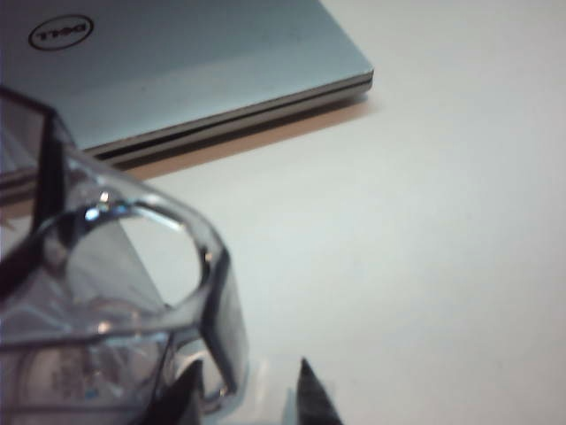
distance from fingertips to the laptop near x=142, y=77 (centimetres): 18.2
